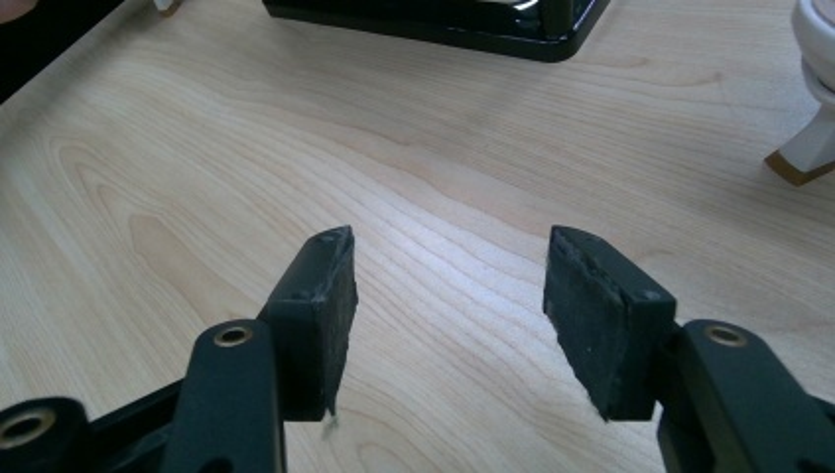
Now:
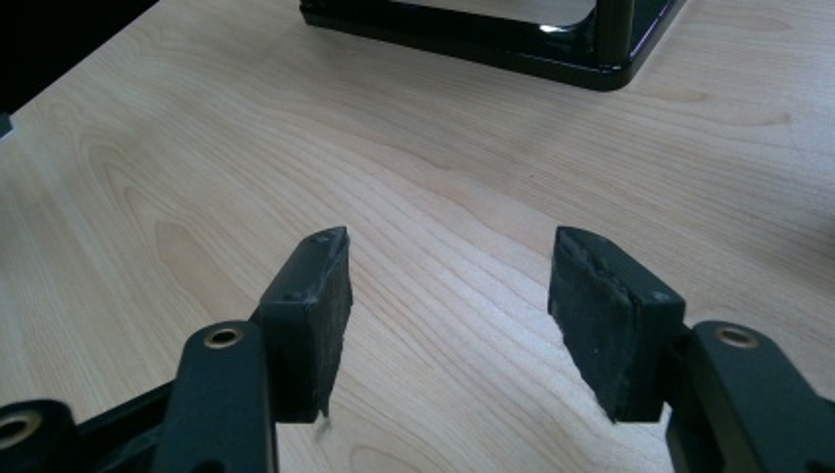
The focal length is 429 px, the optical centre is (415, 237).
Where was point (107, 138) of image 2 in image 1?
[77, 139]
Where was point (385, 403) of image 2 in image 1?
[353, 365]
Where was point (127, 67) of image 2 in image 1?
[94, 69]
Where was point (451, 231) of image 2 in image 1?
[412, 202]
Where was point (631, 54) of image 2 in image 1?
[575, 24]
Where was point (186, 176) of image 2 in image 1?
[157, 170]
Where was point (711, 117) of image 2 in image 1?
[651, 79]
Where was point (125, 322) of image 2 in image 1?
[102, 312]
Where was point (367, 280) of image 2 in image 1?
hidden
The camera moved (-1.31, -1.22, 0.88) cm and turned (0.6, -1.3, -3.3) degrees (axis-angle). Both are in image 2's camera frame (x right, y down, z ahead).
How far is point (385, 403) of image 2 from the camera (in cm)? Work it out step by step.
Same point in image 1: (353, 365)
Lens distortion: small
Corrected for the turn = (353, 365) rotated by (-0.6, 1.3, 3.3) degrees = (355, 366)
Disparity in y = 366 − 403 = -37 px
Pixels from centre = 366 − 237 = 129 px
Depth = (focal length × move down − pixels from centre × move ahead) / disparity = (429 × (-1.22) − 129 × 0.88) / (-37) = (-523.38 − 113.52) / (-37) = -636.9 / (-37) = 17.2 cm
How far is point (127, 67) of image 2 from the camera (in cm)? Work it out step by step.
Same point in image 1: (94, 69)
Lens distortion: small
Corrected for the turn = (94, 69) rotated by (-0.6, 1.3, 3.3) degrees = (120, 59)
Disparity in y = 59 − 67 = -8 px, too small to triangulate
Estimated depth ≈ 41.4 cm
